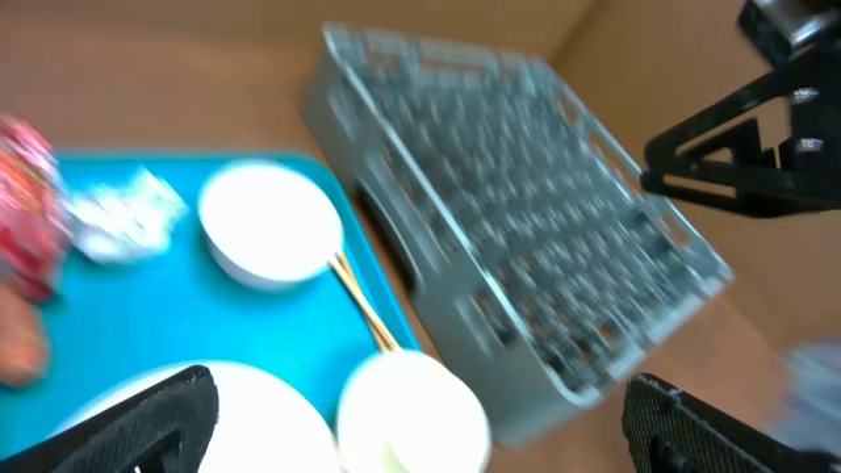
Which vertical edge of the picture, left or right, is nearest to the red wrapper?
left
If the photo were rotated 180 degrees, which side would the red wrapper end up on, right or left?
right
